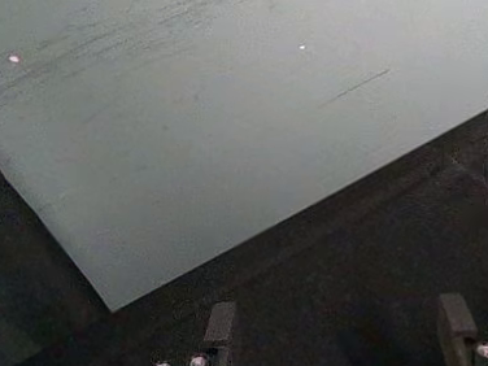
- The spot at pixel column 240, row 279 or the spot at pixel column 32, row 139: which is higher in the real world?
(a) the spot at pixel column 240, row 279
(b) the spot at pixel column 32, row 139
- b
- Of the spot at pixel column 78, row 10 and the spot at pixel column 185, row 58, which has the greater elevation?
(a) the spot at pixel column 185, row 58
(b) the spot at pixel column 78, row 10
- b
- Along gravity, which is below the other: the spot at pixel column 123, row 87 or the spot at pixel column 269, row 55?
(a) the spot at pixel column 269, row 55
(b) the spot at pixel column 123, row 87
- a
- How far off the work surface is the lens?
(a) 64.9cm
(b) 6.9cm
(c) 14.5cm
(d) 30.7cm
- d
